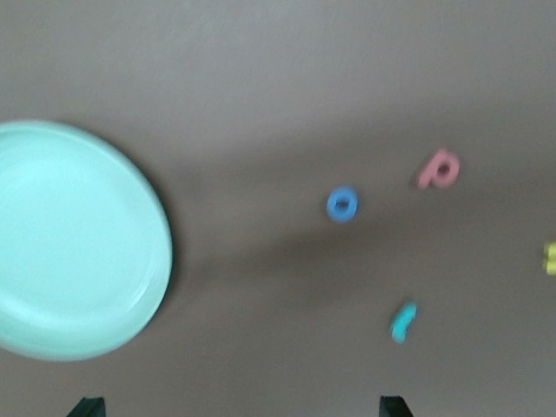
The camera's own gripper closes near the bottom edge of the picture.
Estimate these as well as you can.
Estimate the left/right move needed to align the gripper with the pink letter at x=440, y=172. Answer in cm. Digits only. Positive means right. +14.7
